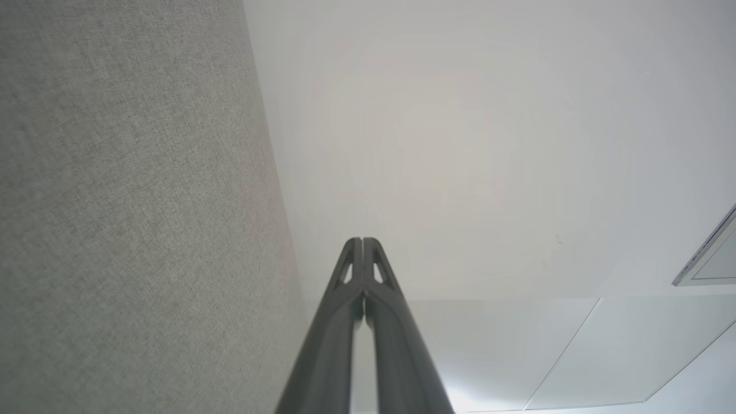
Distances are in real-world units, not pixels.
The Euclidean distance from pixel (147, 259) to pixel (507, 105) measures 57 centimeters.
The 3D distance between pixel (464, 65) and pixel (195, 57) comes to 44 centimeters.
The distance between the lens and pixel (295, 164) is 59 centimeters.
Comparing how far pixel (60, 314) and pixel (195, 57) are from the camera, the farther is pixel (195, 57).
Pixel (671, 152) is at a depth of 53 centimeters.
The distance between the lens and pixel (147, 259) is 16 centimeters.
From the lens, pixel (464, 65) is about 49 centimeters away.
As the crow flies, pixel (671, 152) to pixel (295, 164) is 76 centimeters.
